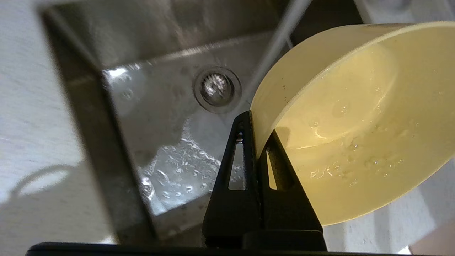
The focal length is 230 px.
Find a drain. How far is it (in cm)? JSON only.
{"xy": [217, 89], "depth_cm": 55.9}
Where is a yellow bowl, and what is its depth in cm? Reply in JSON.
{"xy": [354, 102], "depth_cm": 16.9}
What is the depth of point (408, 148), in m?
0.163
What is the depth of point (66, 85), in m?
0.288
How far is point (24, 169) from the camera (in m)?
0.252
